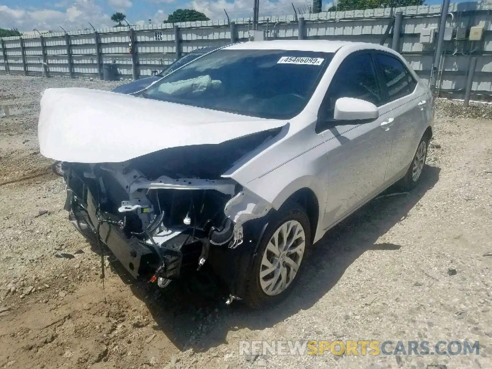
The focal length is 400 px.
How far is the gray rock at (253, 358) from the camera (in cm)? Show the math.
Edge pixels: (245, 356), (258, 356)
Actual size ≈ 7.9 cm
Apparent size = 258 - 245 = 13 px
Depth = focal length · actual size / apparent size = 400 · 7.9 / 13 = 243.1 cm
